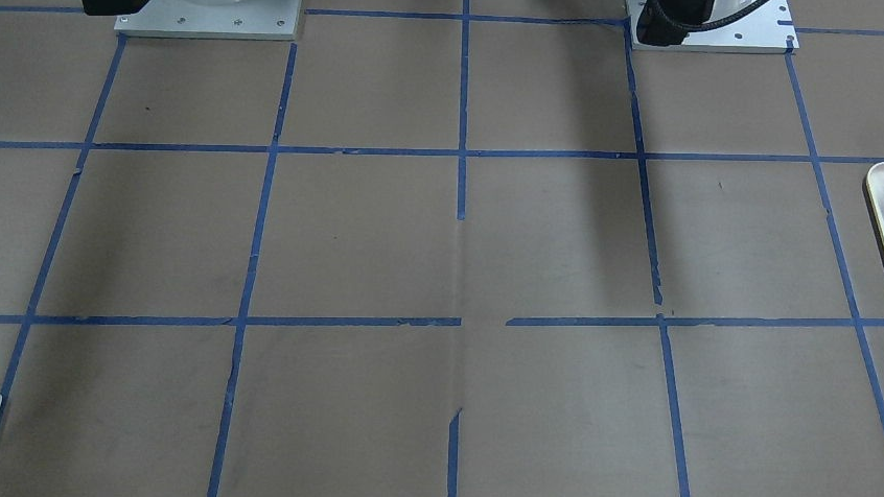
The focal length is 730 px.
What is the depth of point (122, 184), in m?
0.921
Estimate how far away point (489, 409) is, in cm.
80.1
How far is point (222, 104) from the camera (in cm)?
99.1
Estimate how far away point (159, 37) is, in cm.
104.1
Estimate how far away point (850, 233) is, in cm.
93.7
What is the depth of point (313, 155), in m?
0.957
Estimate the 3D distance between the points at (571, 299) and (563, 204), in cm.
13.3
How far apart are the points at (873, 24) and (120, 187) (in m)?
1.096
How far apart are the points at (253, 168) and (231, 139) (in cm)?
5.4
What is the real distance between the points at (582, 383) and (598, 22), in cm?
55.2
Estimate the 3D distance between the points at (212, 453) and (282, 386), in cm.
9.5
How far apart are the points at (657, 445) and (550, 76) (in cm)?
52.3
